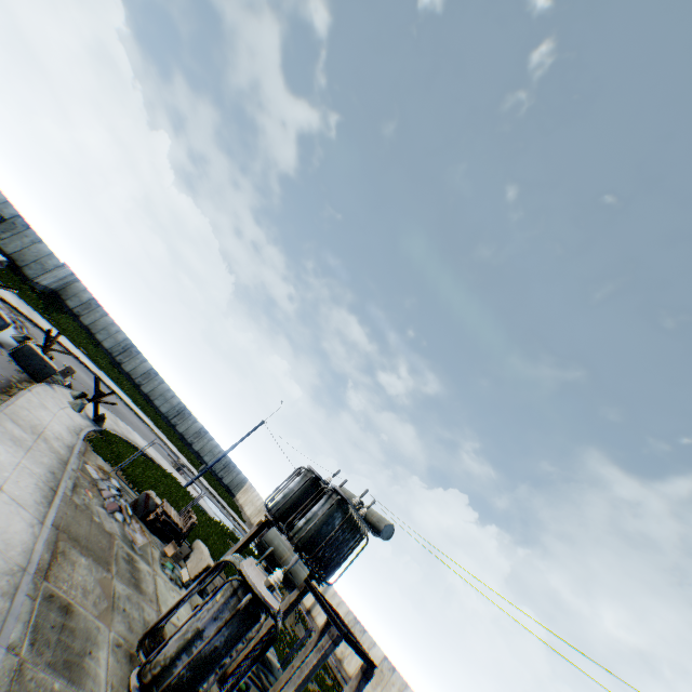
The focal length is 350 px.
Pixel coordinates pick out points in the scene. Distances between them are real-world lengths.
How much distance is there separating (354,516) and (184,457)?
104 feet

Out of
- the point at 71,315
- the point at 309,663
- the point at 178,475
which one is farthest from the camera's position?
the point at 71,315

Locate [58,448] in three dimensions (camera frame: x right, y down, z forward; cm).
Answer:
(-1038, 370, 1252)

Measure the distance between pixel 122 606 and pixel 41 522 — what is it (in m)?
2.99

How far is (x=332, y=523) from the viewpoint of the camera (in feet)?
46.6

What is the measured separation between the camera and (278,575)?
29.6 ft

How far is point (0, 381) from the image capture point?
12.8 m

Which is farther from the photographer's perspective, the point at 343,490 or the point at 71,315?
the point at 71,315

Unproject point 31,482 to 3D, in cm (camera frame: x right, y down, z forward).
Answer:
(-858, 374, 945)

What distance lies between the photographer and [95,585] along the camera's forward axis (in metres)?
8.67

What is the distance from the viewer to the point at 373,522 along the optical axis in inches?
620

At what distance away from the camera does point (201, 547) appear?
15.7 m

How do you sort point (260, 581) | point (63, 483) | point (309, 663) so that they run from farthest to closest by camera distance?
1. point (63, 483)
2. point (309, 663)
3. point (260, 581)

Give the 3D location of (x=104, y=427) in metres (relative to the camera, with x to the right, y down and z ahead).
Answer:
(-13.72, 4.63, 19.64)

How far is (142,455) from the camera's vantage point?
22.2 metres

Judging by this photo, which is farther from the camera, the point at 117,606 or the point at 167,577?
the point at 167,577

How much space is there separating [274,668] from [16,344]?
19.9 m

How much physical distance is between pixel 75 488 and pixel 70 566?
12.7ft

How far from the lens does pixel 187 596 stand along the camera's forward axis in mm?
8414

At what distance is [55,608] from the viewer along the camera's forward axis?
701 centimetres

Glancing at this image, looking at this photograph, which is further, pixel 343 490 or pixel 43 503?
pixel 343 490

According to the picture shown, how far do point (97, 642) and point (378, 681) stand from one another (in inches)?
1033

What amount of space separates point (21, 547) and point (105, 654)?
2.88m
